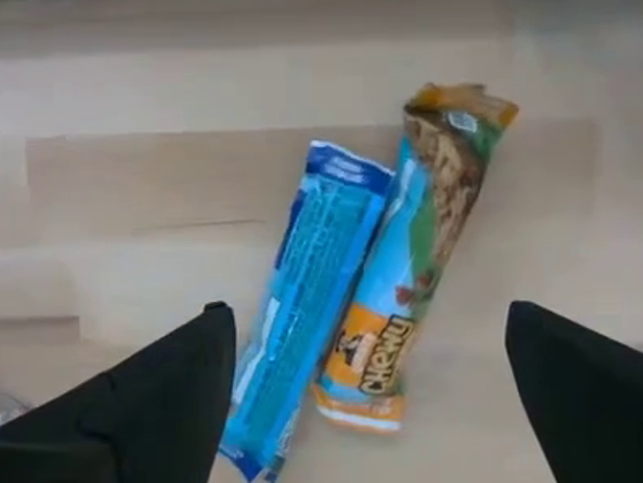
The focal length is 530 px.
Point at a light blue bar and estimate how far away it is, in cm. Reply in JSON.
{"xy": [298, 309], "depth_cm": 19.1}
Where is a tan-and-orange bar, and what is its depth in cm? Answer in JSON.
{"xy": [411, 260], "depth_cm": 18.1}
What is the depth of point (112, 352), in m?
0.222
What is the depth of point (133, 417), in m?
0.061
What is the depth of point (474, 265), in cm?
20.4
